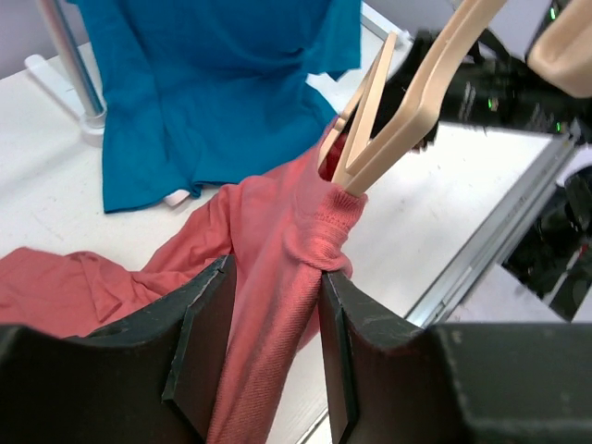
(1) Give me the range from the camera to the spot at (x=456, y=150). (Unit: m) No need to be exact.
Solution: The camera is 0.61 m from the spot at (x=456, y=150).
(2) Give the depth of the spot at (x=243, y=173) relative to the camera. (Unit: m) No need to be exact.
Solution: Estimated at 0.53 m.
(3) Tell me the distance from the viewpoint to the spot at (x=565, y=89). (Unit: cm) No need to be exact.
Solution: I'd estimate 27 cm.
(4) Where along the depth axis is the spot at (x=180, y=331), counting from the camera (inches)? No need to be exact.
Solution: 3 in from the camera.
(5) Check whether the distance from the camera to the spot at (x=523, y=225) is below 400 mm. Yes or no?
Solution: No
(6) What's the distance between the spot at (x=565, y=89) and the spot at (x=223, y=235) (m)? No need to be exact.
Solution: Just about 0.37 m.
